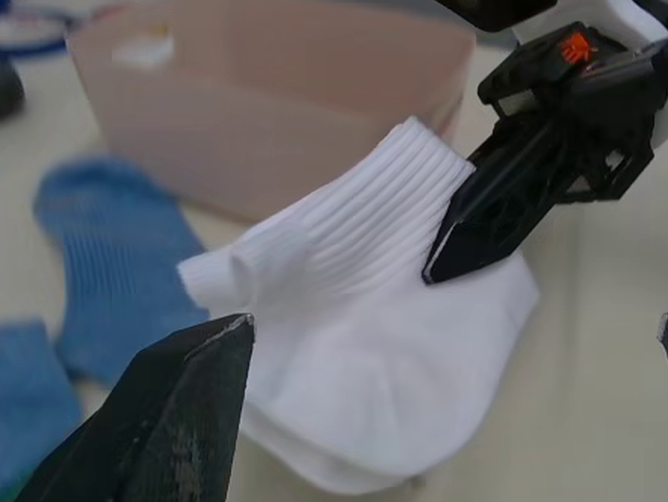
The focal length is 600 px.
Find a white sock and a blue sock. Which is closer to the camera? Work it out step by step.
White sock: pixel (377, 366), depth ≈ 17.8 cm
Blue sock: pixel (121, 232), depth ≈ 34.5 cm
Depths: 17.8 < 34.5
Closer: white sock
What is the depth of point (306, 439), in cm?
15.9
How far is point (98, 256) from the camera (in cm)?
32.9
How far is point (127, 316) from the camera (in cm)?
29.7
